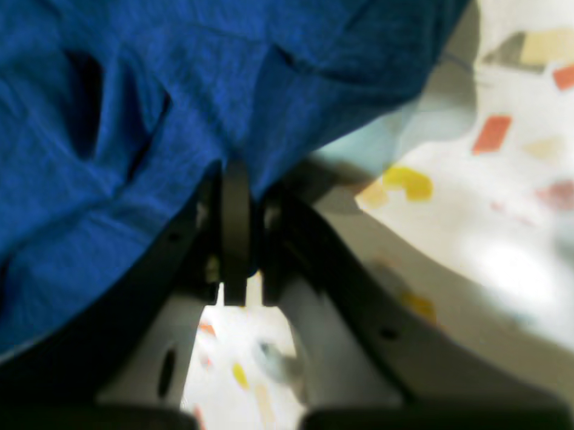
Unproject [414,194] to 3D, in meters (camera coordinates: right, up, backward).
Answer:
(0.033, 0.005, -0.092)

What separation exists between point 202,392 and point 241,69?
142 mm

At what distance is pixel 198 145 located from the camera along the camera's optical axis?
11.1 cm

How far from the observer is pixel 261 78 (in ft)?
0.321

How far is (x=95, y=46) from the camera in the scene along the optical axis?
126 mm

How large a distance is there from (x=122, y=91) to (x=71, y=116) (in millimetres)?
33

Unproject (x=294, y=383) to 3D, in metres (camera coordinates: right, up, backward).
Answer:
(0.002, -0.063, -0.125)

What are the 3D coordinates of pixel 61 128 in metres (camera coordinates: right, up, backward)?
(-0.094, 0.036, -0.128)

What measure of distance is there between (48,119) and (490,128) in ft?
0.506

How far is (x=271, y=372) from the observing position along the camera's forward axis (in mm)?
131

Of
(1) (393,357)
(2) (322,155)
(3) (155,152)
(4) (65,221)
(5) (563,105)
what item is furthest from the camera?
(4) (65,221)

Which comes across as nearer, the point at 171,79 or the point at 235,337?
the point at 171,79

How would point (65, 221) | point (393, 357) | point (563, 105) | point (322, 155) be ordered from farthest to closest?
1. point (65, 221)
2. point (322, 155)
3. point (563, 105)
4. point (393, 357)

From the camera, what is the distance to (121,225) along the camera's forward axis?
140mm

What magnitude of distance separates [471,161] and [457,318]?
0.136 ft

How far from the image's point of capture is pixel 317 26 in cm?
8.4

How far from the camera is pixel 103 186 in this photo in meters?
0.134

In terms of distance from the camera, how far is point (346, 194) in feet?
0.329

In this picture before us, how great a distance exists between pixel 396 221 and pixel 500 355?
0.138 ft

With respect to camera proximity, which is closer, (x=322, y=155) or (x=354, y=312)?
(x=354, y=312)

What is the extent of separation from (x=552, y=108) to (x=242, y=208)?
0.071 meters

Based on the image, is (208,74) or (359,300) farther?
(208,74)

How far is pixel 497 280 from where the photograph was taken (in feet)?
0.287
